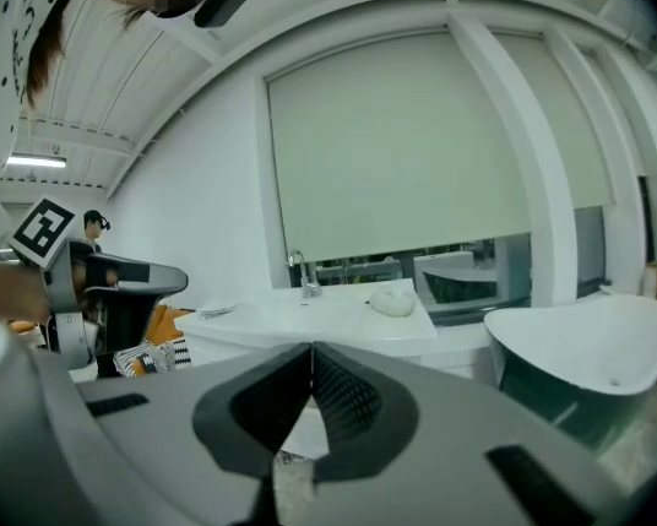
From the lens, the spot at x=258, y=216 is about 42 inches away.
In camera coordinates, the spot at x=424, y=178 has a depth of 36 inches.
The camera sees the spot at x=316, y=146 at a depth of 42 inches.
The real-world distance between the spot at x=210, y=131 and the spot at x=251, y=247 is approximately 43 inches.
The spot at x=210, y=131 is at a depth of 44 inches.
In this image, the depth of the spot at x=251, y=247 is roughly 43 inches.
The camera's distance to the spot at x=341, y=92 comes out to 38 inches.
